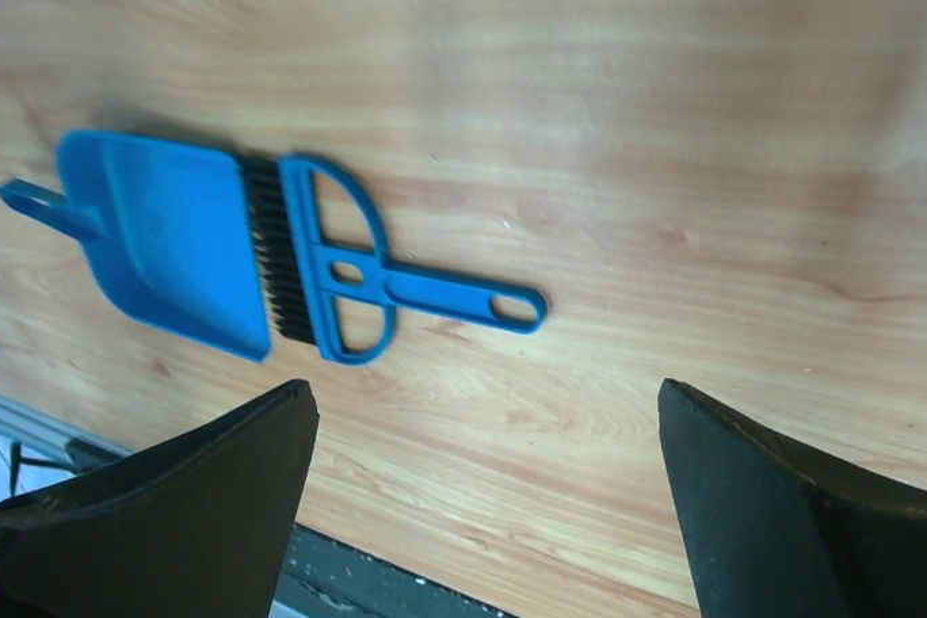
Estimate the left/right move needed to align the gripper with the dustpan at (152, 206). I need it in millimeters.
183mm left

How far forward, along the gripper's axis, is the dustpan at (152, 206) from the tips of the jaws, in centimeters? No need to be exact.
~18cm

